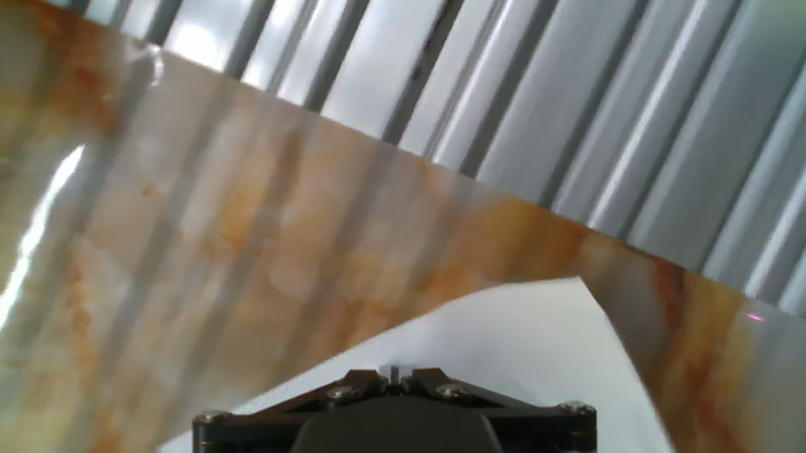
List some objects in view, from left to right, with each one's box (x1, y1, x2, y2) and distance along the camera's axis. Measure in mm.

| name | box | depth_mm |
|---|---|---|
| corrugated metal panel | [52, 0, 806, 312] | 266 |
| white paper sheet | [233, 278, 674, 453] | 267 |

